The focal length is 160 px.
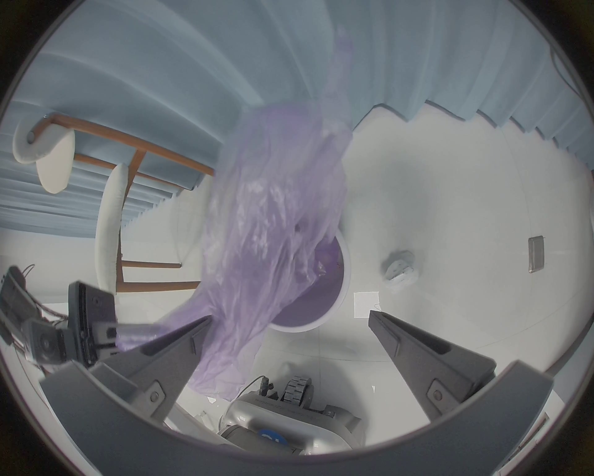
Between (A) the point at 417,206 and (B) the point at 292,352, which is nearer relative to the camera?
(A) the point at 417,206

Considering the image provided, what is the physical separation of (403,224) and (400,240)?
0.150 ft

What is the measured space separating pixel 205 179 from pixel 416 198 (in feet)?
2.87

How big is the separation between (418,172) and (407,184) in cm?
5.2

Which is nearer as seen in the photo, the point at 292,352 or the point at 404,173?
the point at 404,173

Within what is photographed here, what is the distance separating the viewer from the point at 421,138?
362mm

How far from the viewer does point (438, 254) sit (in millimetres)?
346

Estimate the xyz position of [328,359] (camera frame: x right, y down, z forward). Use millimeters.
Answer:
(107, 399, 443)

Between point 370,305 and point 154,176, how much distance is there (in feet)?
3.20

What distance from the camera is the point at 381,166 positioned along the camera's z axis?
1.368ft

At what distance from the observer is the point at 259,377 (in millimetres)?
501

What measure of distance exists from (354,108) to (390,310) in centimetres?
56.6

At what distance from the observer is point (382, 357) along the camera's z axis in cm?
38.1

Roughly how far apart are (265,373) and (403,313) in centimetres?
56.6

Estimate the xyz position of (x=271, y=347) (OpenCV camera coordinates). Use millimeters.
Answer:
(-91, 405, 523)

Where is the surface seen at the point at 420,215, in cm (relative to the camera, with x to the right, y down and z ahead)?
(34.4, -6.3, 37.1)

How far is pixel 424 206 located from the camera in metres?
0.37

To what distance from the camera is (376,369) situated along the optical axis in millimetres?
382

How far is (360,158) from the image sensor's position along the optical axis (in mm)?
443

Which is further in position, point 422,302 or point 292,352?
point 292,352

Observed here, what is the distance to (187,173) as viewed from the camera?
2.168ft
